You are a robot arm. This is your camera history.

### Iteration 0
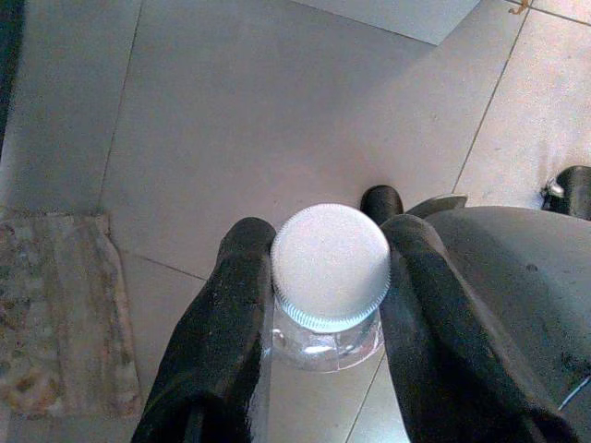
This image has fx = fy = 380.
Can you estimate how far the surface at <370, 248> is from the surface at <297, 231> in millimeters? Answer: The distance of the surface at <297, 231> from the surface at <370, 248> is about 17 mm.
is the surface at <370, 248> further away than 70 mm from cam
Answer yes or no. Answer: Yes.

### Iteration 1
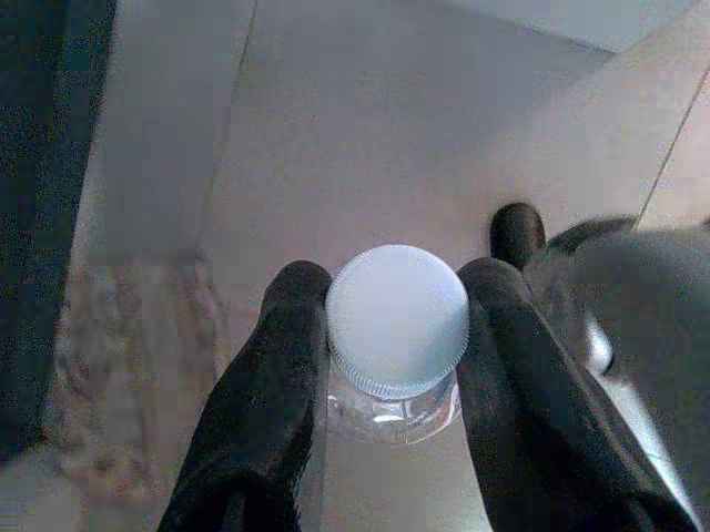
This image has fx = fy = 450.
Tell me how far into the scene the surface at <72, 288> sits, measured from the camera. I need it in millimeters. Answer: In this image, the depth of the surface at <72, 288> is roughly 648 mm.
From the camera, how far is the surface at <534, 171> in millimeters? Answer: The z-distance from the camera to the surface at <534, 171> is 593 mm.
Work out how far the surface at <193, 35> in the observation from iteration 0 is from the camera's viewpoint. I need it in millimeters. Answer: From the lens, the surface at <193, 35> in the observation from iteration 0 is about 601 mm away.
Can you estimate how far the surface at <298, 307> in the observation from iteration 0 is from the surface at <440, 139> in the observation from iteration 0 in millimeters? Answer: A straight line from the surface at <440, 139> in the observation from iteration 0 to the surface at <298, 307> in the observation from iteration 0 would be 573 mm long.
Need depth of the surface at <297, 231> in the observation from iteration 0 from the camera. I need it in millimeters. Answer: The z-distance from the camera to the surface at <297, 231> in the observation from iteration 0 is 86 mm.
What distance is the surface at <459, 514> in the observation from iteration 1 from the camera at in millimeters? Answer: The z-distance from the camera to the surface at <459, 514> in the observation from iteration 1 is 664 mm.
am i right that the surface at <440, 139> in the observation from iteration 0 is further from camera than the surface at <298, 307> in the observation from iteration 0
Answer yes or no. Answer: Yes.
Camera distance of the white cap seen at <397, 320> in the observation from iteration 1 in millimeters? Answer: In camera coordinates, the white cap seen at <397, 320> in the observation from iteration 1 has a depth of 83 mm.
